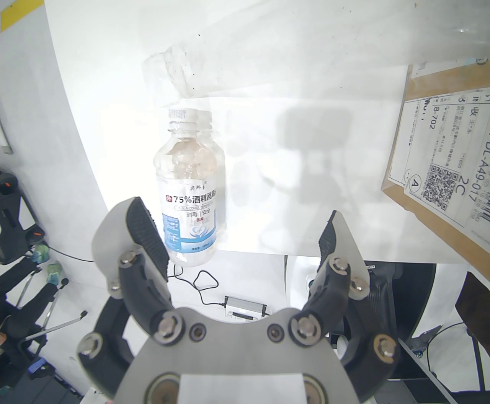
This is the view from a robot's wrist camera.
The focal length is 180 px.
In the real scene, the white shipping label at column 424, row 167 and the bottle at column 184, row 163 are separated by twenty centimetres, point to point.
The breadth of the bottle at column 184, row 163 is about six centimetres.
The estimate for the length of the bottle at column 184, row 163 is eighteen centimetres.
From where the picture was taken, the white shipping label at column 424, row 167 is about thirteen centimetres away.
